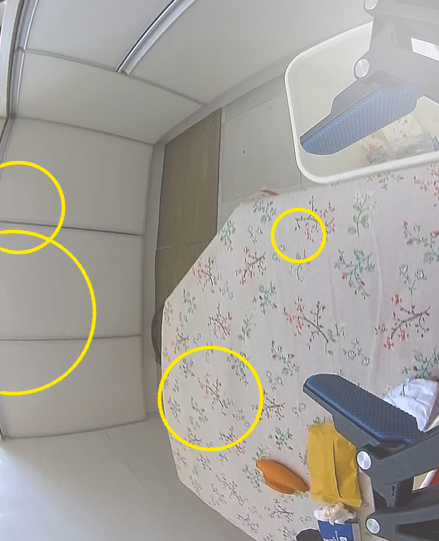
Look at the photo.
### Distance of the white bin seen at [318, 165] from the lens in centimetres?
31.4

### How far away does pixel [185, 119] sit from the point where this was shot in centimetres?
92.6

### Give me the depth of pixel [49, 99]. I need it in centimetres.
64.4

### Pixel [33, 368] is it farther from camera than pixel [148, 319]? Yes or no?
No.

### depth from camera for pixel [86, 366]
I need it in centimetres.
90.1

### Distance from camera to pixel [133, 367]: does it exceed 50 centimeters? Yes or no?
Yes.

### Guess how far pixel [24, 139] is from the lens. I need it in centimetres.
72.1

